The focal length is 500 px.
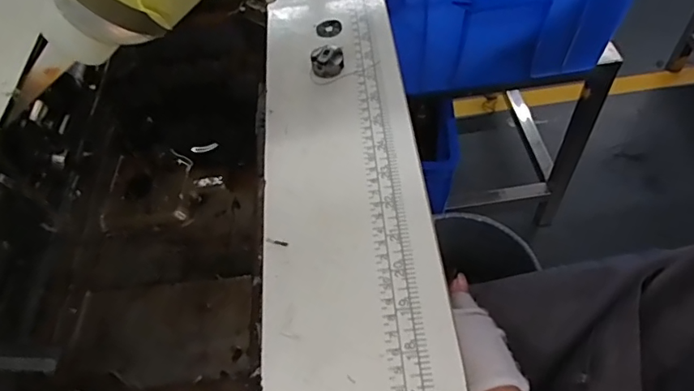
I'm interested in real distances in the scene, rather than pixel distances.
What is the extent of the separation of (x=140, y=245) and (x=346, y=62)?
23.7cm

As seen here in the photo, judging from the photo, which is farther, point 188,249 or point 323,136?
point 188,249

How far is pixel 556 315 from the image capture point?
0.435m

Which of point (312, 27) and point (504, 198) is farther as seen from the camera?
point (504, 198)

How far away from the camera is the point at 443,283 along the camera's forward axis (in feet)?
0.986

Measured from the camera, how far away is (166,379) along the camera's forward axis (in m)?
0.354

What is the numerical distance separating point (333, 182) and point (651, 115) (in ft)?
3.927

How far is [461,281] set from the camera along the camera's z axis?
1.284 feet

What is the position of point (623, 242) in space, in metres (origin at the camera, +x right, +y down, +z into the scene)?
(0.600, 0.103, 1.088)

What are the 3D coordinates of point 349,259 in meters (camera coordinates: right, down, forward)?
(0.002, 0.040, 0.317)

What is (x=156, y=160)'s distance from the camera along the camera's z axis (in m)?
0.478

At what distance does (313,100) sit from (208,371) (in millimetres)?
218

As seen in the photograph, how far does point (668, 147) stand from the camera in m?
1.173

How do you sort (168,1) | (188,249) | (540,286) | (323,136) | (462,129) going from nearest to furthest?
(168,1)
(323,136)
(188,249)
(540,286)
(462,129)

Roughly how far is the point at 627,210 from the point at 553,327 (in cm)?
84.8

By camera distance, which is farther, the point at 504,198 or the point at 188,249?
the point at 504,198

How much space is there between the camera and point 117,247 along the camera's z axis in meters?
0.432

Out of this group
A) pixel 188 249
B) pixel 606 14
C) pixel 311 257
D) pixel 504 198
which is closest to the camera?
pixel 311 257

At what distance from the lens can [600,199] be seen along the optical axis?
1.161 meters

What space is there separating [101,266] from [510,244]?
634 mm

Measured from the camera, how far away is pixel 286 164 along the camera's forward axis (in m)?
0.365

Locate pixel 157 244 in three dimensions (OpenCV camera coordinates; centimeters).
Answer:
(-16.3, 4.2, 43.2)

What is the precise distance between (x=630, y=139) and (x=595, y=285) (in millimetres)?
926
